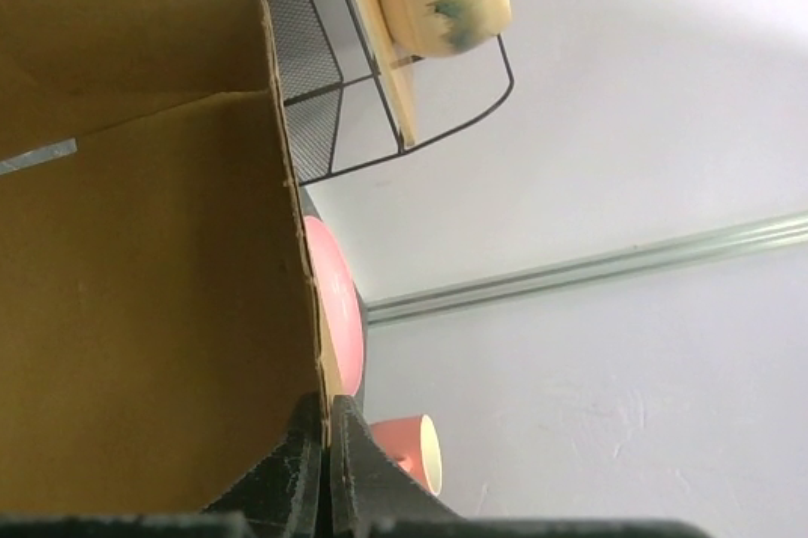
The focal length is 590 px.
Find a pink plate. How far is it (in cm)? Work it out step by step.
Position in the image: (332, 273)
Opposite edges: (320, 220), (360, 382)
Span in pixels = sqrt((360 - 320)^2 + (382 - 220)^2) = 167 px
True span: about 18.8 cm
Depth = focal length * true span / span in pixels = 590 * 18.8 / 167 = 66.4 cm
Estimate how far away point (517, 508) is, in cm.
64.2
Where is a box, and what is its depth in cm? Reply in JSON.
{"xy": [88, 326], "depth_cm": 17.2}
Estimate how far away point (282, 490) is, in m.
0.09
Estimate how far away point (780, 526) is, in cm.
54.3
